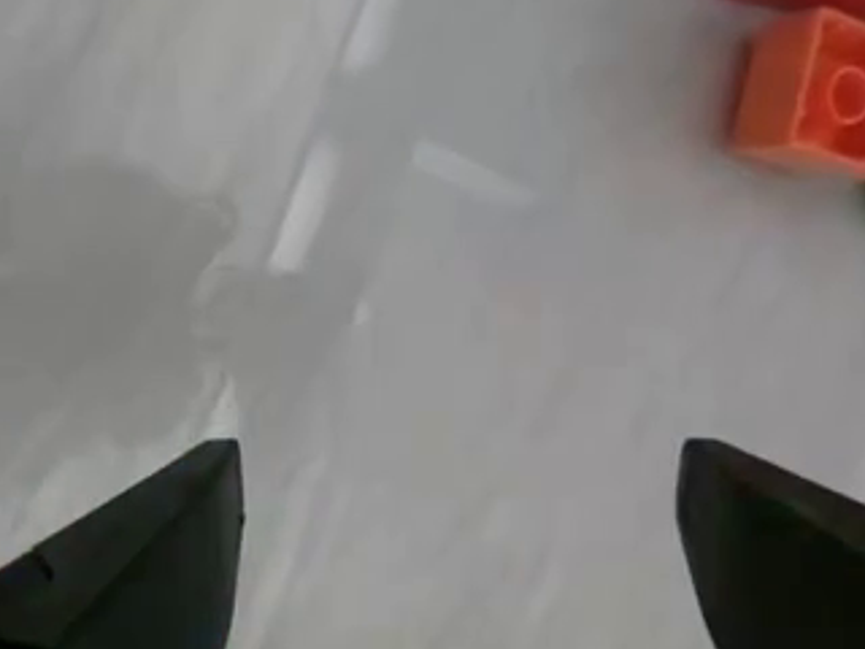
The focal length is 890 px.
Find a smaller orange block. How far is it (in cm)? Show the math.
Pixel: (833, 68)
Opposite edges: (808, 169), (847, 14)
Span in the image = √((847 − 808)² + (169 − 14)²) = 160 px
Actual span ≈ 3.6 cm
Depth = focal length × actual span / span in the image = 890 × 3.6 / 160 = 20.0 cm
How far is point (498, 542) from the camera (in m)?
0.219
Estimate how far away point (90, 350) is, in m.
0.183
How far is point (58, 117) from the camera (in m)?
0.176
